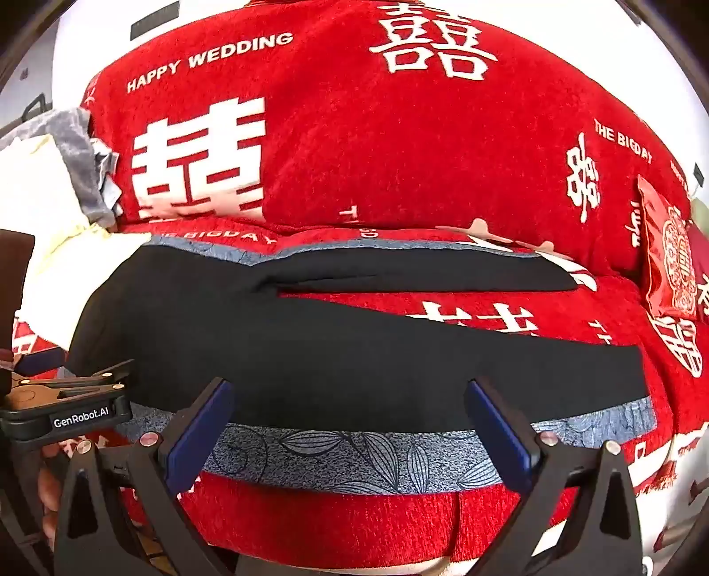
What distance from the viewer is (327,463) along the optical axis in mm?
178

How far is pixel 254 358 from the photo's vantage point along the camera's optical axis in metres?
0.241

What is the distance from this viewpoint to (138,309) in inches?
10.91

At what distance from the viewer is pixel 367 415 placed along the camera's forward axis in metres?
0.203

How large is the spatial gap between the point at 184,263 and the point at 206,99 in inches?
15.01

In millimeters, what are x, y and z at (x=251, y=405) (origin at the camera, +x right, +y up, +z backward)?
(-82, -88, -210)

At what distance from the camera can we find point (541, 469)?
0.051 metres

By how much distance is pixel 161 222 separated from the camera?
534 mm

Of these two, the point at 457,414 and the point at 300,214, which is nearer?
the point at 457,414

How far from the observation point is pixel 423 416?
0.656ft

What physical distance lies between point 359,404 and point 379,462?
5.1cm

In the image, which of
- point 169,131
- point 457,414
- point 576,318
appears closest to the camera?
point 457,414

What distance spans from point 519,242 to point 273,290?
0.516 meters

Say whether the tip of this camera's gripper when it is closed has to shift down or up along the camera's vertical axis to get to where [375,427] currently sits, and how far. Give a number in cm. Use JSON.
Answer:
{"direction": "down", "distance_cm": 6.1}

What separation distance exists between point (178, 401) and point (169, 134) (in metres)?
0.571

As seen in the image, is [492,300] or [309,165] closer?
[492,300]

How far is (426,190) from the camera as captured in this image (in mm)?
461

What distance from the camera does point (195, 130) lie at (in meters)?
0.432

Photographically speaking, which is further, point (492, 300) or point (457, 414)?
point (492, 300)

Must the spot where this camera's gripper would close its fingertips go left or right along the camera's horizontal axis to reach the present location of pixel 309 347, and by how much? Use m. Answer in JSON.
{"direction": "left", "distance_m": 0.038}

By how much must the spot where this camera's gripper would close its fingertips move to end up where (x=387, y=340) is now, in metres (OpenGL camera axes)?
(0.036, -0.001, -0.127)

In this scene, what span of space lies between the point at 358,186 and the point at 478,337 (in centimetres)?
34.7

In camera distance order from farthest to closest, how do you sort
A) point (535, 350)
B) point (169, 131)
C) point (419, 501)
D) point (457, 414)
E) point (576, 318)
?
point (169, 131) > point (576, 318) > point (535, 350) > point (457, 414) > point (419, 501)

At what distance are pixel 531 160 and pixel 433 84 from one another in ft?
0.806

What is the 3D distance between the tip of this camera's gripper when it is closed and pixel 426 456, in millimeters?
110

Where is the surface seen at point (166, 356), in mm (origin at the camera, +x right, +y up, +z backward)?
(-189, -57, -235)

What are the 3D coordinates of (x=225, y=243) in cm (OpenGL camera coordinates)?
(-23.0, 10.9, -46.8)
